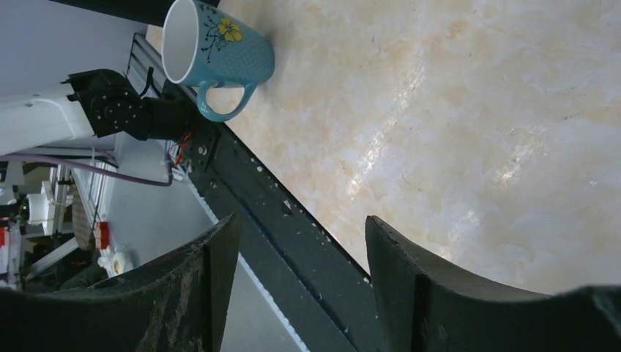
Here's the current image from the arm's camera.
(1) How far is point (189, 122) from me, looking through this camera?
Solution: 19.2in
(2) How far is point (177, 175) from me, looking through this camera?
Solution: 21.1in
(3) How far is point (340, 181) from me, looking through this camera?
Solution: 12.2in
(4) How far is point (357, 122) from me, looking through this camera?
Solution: 11.6in
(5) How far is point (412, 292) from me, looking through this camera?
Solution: 3.3in
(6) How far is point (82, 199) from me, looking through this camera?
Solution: 39.0in
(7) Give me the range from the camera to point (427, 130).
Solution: 9.9in
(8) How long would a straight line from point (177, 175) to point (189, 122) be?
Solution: 4.0in
